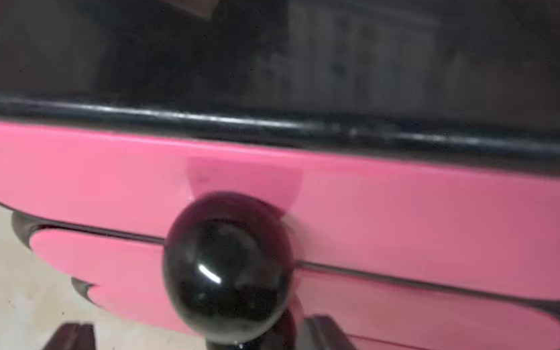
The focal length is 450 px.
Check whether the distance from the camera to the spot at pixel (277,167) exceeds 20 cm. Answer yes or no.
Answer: No.
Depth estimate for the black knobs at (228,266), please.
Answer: 10.1 cm.
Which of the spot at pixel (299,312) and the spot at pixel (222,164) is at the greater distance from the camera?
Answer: The spot at pixel (299,312).
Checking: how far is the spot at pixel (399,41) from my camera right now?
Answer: 9.9 cm.
